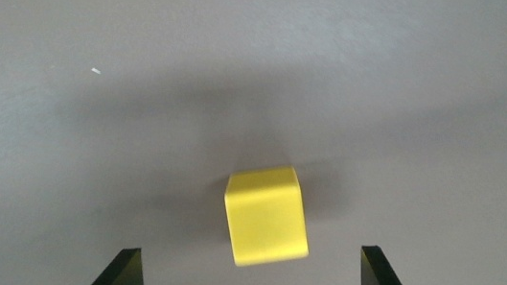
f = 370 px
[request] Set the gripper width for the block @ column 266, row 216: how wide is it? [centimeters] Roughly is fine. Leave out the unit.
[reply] 5
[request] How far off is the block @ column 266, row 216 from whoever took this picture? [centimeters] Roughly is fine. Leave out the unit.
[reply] 24
